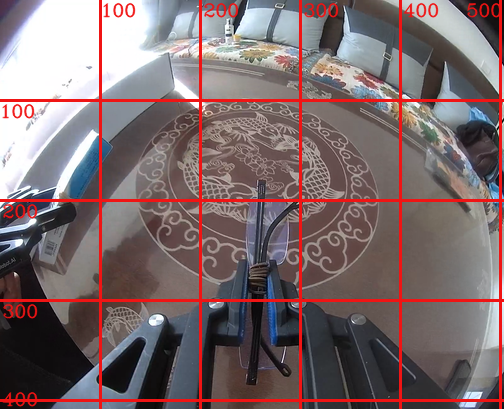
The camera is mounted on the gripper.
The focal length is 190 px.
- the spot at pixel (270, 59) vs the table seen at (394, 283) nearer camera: table seen at (394, 283)
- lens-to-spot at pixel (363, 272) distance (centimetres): 19.1
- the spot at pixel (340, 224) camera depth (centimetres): 21.7
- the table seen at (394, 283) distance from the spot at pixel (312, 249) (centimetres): 12.0
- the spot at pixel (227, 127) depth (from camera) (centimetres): 28.4
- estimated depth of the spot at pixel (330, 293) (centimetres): 18.1
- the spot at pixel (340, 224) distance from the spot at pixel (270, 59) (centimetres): 76.7
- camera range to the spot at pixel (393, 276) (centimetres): 18.8
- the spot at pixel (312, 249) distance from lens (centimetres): 20.2
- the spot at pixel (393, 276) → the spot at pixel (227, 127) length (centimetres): 32.2
